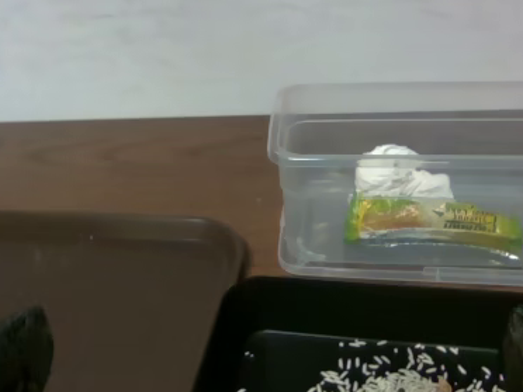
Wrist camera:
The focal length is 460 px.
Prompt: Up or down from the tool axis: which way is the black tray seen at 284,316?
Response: Down.

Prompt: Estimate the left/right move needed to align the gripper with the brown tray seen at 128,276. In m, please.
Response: Left: 0.113 meters.

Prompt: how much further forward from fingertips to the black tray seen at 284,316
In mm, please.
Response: Approximately 163 millimeters.

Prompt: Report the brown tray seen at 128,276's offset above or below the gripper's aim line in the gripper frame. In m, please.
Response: Down: 0.146 meters.

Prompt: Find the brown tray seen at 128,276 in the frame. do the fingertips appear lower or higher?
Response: Lower.

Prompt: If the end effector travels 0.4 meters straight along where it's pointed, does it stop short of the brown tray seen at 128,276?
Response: No.

